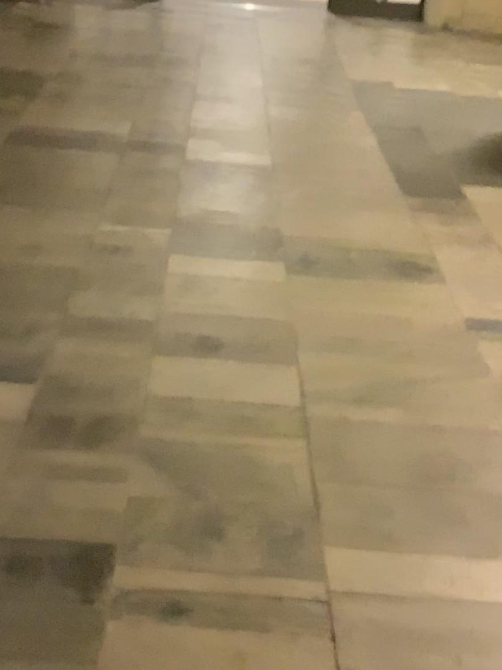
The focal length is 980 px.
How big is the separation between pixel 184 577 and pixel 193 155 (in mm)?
3004

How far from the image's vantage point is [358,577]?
213 cm

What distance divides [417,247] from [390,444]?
1501 mm

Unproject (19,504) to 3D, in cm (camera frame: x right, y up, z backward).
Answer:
(-53, -39, -224)

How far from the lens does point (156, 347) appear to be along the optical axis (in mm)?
2964

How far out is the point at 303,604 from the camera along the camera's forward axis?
2036mm

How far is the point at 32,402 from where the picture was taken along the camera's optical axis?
8.60 feet

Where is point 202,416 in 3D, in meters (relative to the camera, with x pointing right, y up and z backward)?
(-0.13, -0.22, -2.64)

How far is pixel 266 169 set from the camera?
4.66 m

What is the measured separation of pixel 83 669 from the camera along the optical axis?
1.82m

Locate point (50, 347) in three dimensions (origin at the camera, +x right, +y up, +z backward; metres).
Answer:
(-0.59, -0.04, -2.90)

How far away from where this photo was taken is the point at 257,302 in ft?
10.9

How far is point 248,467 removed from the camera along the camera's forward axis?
96.8 inches

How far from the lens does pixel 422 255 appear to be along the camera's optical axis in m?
3.86
